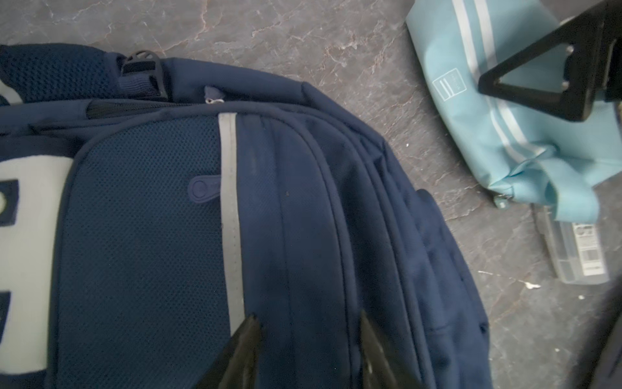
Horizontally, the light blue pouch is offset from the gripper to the right.
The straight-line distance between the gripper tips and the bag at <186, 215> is 82 millimeters.
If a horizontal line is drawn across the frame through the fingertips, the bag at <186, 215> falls above it.
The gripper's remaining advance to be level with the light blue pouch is 126 millimeters.
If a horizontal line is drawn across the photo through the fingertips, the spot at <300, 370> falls below it.
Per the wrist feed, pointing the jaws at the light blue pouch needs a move up.
